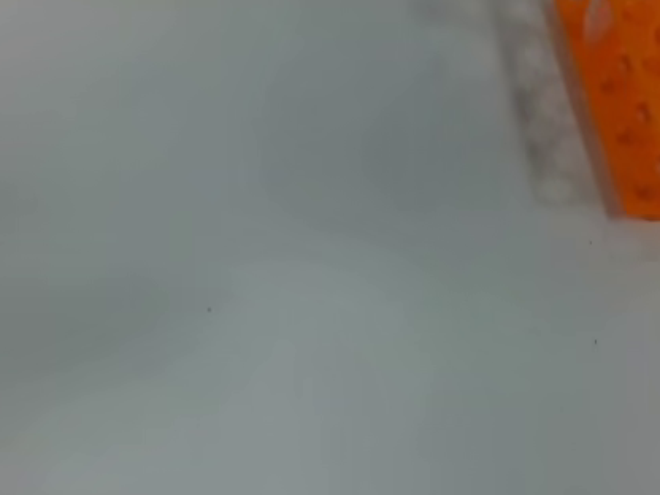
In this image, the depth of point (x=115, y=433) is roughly 0.392 m.
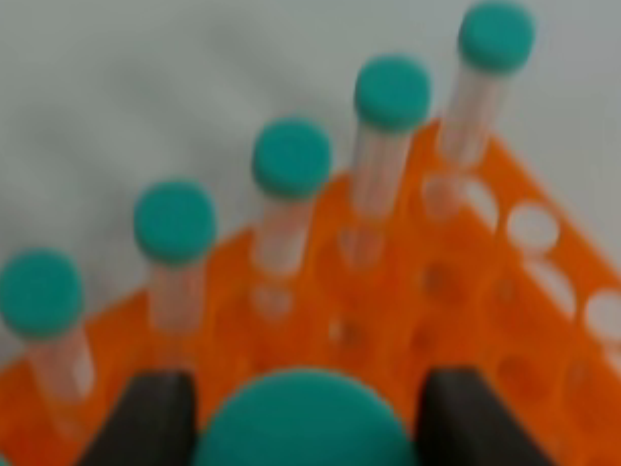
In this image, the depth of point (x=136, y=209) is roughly 0.306 m.
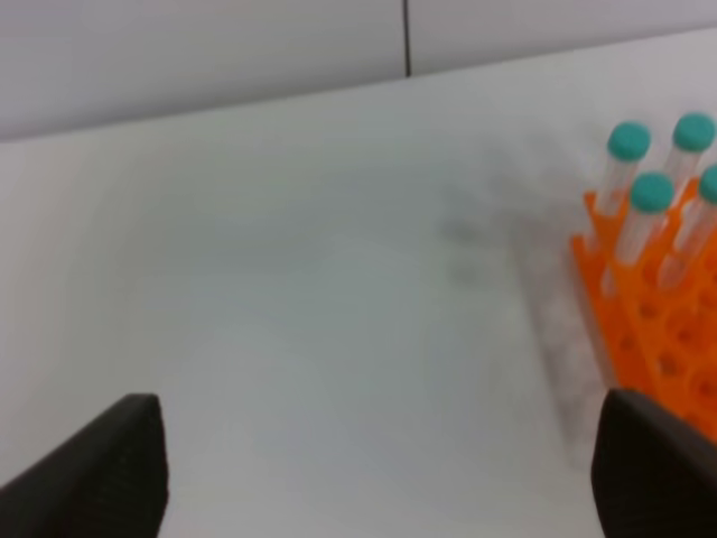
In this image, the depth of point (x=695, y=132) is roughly 0.360 m.
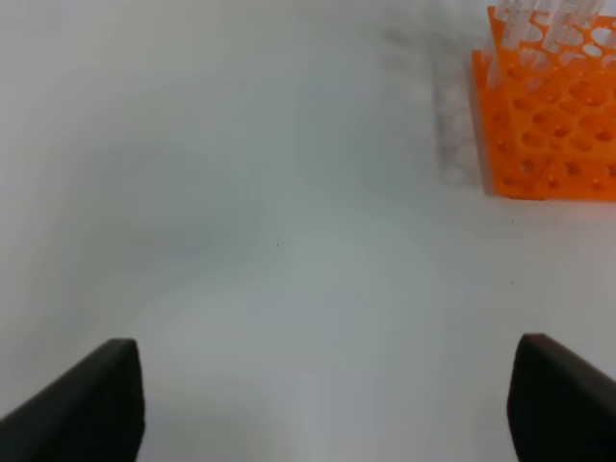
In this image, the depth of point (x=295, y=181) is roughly 0.471 m.
